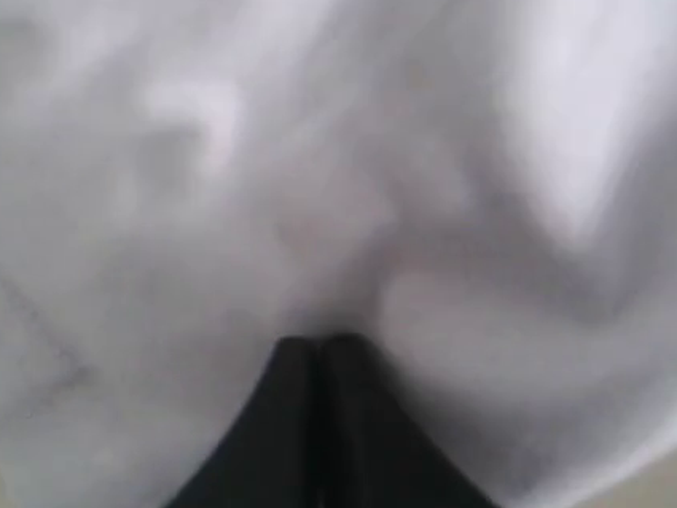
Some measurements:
Need depth of point (118, 284) from the camera. Reply in plain English.
Answer: About 0.121 m from the camera.
Report the depth value at point (470, 77). Reply in plain English.
Answer: Estimated at 0.101 m.
Which one is more in the foreground, point (242, 464) or point (199, 449)? Reply in plain English.
Answer: Point (242, 464), it seems.
Estimate how far from the lens point (510, 387) is. Reply in plain English.
Answer: Its depth is about 0.112 m.
What distance is point (115, 236) from the camera at? Reply in plain English.
Answer: The depth is 0.117 m.
I want to know how far point (510, 387) is from point (242, 464). Reply in plain English.
Answer: Best guess: 0.045 m.
Can you tell how far point (265, 164) is from the camera? Reply in plain English.
Answer: I'd estimate 0.111 m.
